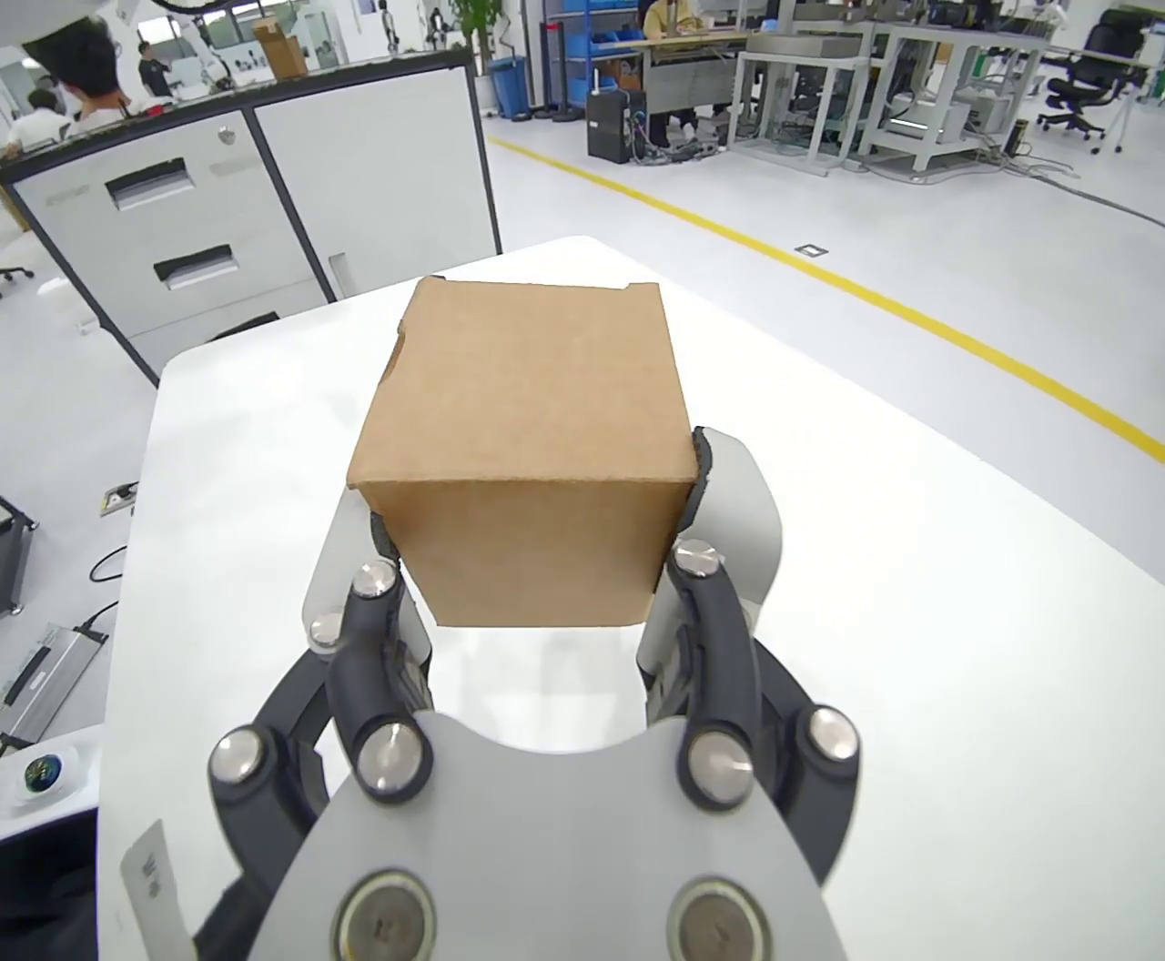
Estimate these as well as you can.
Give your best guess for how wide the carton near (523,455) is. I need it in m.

0.077 m

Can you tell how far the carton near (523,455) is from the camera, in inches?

3.9 in

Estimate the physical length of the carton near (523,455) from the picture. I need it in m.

0.111 m

